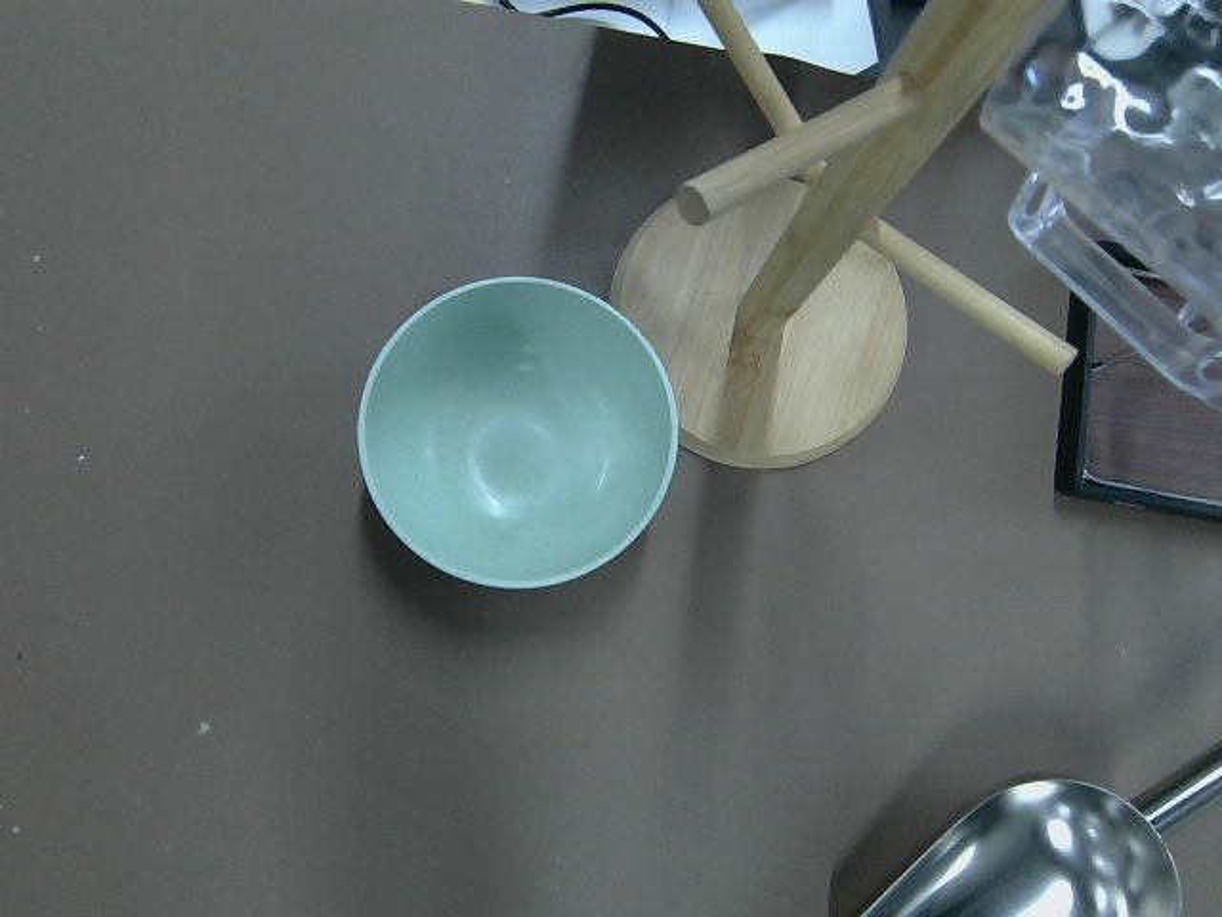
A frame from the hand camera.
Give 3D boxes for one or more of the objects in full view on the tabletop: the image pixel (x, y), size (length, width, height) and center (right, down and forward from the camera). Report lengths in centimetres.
- light green bowl: [514, 432]; [13.0, 13.0, 5.3]; [-4.1, -1.0, 40.2] cm

